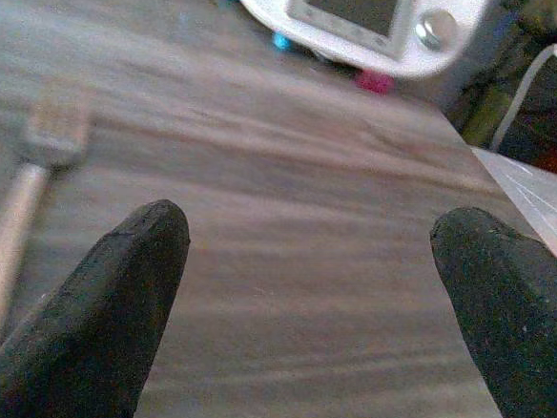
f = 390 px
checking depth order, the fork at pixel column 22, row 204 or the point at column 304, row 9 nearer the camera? The closer one is the fork at pixel column 22, row 204.
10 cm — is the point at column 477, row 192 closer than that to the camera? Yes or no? No
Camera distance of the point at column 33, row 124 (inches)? Depth: 6.8 in.
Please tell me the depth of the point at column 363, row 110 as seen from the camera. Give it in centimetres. The depth is 32.7 cm.
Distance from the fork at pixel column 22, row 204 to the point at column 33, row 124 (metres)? Roughly 0.051 m.
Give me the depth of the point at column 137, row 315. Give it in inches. It's about 2.9 in away.
